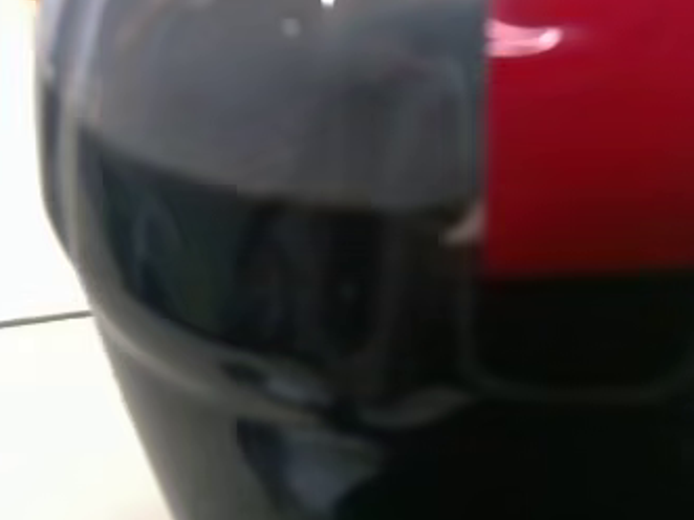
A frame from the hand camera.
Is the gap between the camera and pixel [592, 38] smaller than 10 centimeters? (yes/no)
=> no
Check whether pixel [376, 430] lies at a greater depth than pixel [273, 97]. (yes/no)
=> no
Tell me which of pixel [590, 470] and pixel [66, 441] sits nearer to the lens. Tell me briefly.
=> Pixel [590, 470] is the nearer one.
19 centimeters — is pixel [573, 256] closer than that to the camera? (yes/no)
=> yes
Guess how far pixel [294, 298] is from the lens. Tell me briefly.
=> Pixel [294, 298] sits about 10.9 centimeters away.
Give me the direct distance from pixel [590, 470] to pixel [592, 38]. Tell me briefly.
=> Around 7.2 centimeters.
